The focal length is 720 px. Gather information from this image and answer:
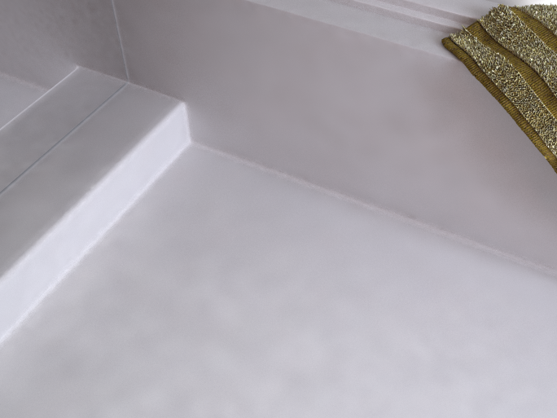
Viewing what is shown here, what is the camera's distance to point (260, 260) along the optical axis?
5.14 feet

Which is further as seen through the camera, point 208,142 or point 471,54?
point 208,142

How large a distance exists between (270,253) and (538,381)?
61cm

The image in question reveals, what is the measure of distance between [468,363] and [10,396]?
0.85 metres

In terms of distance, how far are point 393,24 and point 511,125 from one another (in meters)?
0.30

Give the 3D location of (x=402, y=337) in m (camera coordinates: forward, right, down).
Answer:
(1.42, 0.25, 0.25)

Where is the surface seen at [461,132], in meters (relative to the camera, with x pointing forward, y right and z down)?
(1.40, 0.36, -0.15)

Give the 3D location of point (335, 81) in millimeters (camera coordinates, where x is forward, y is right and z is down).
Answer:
(1474, 116, -261)

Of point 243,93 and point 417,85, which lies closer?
point 417,85

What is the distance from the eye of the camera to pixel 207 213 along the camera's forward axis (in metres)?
1.67

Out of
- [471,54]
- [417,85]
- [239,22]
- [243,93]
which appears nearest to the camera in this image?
[471,54]

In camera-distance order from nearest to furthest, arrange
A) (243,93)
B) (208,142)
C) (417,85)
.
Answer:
(417,85) → (243,93) → (208,142)

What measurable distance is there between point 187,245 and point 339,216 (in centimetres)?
35

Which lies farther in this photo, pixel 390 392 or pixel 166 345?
pixel 166 345

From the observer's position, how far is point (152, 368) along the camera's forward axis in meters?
1.39

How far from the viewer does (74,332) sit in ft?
4.77

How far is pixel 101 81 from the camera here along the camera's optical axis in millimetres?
1701

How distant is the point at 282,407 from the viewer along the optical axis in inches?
52.2

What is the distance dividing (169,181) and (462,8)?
0.79 meters

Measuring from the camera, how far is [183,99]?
174cm

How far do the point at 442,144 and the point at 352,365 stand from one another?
474mm

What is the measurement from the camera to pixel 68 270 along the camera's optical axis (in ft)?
5.11

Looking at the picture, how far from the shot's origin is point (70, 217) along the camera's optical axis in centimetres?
150
